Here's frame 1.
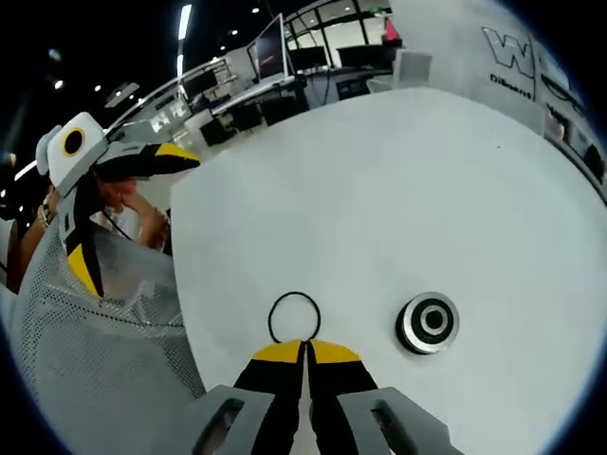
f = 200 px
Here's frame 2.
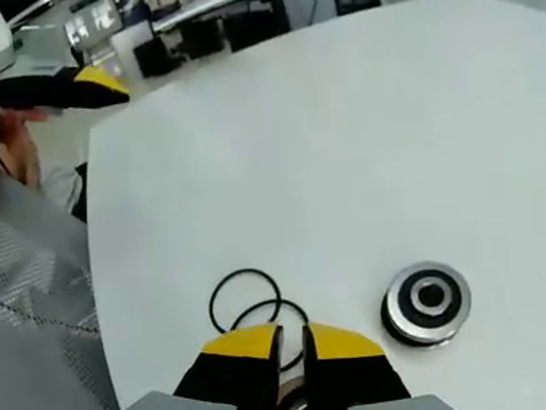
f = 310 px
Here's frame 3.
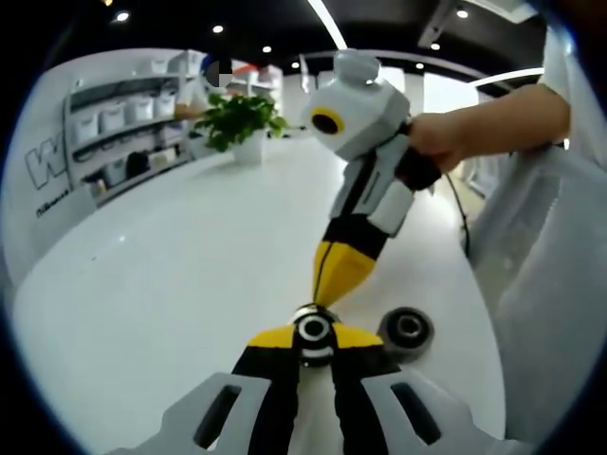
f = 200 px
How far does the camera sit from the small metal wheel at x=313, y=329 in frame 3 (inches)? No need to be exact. 5 in
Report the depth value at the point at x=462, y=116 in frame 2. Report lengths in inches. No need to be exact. 9 in
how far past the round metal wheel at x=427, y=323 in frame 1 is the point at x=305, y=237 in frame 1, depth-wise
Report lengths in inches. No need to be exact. 4 in
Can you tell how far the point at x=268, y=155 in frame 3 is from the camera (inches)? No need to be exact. 33 in
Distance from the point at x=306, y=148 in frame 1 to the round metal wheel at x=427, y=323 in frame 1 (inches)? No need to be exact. 13 in
